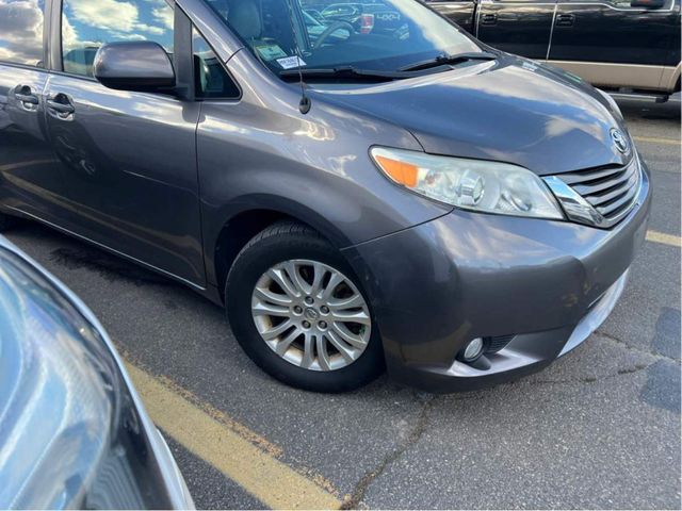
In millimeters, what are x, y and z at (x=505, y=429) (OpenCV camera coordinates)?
(627, 663, 2201)

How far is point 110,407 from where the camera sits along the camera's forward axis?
1.11m

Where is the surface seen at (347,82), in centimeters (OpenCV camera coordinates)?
(3, -67, 223)

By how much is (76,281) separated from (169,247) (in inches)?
40.8

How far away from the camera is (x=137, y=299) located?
3.12 meters

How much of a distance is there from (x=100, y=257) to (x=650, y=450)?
3079mm

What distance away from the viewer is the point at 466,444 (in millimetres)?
2143

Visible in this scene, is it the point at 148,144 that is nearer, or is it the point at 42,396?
the point at 42,396

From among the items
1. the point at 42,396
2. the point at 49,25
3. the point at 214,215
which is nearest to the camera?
the point at 42,396

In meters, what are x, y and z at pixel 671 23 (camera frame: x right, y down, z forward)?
(3.47, -2.43, 6.06)

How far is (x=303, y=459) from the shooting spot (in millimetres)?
2094

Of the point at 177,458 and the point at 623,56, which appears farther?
the point at 623,56

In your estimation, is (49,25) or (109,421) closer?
(109,421)

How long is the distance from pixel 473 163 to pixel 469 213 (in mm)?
175

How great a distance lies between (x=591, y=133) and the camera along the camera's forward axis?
87.5 inches

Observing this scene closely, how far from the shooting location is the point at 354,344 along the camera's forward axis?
86.2 inches

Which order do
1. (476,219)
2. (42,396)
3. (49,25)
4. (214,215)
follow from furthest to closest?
(49,25)
(214,215)
(476,219)
(42,396)

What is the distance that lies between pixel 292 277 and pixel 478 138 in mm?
851

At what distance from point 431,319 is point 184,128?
48.6 inches

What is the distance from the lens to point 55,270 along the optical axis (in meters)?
3.43

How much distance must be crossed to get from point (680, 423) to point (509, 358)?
0.78m

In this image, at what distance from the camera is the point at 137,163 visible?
8.18ft

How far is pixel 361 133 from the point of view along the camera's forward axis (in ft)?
6.44
